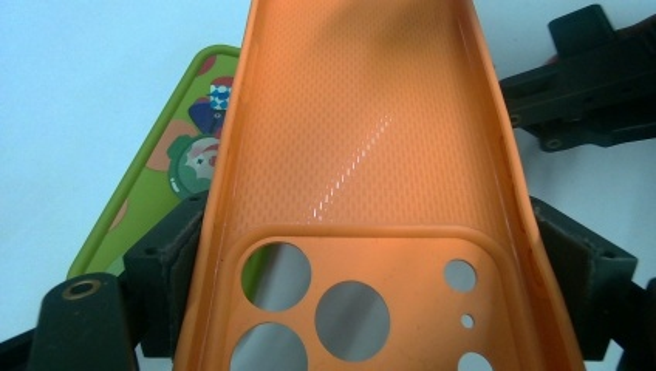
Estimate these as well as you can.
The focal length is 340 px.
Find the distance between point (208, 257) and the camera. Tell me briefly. The depth of point (208, 257) is 7.1 centimetres.
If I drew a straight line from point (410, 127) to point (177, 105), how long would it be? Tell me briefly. The estimated distance from point (177, 105) to point (410, 127) is 13.5 centimetres.
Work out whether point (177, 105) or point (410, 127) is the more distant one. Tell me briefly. Comparing point (177, 105) with point (410, 127), the object at greater depth is point (177, 105).
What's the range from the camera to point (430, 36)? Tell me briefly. The depth of point (430, 36) is 10.6 centimetres.
